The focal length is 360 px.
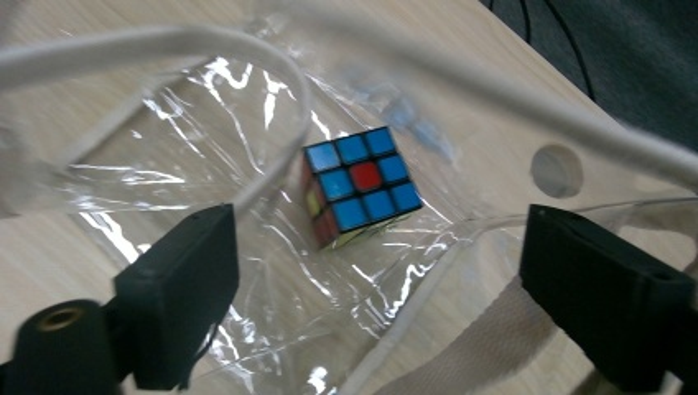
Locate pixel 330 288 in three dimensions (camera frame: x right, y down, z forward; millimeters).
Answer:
(-13, 64, 250)

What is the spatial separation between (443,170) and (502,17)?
3.768 feet

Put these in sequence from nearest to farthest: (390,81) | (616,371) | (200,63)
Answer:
(616,371)
(200,63)
(390,81)

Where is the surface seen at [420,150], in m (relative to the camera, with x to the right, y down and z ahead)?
(0.058, -0.037, 0.288)

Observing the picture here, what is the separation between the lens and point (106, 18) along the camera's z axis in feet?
0.89

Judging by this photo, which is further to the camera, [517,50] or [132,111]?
[517,50]

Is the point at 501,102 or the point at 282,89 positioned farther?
the point at 501,102

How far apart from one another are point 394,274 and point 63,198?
0.756 feet

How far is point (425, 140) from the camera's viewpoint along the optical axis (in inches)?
11.47

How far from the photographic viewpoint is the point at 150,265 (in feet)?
0.21

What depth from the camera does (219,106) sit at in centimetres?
26.9

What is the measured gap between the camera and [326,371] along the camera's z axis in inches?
9.33

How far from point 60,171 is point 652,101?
5.233 ft

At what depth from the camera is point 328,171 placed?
0.22 m

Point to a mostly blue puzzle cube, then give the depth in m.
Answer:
(362, 186), 0.214 m

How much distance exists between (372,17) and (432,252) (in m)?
0.21

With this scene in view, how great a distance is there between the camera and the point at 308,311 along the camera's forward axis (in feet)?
0.80

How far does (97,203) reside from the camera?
0.783ft
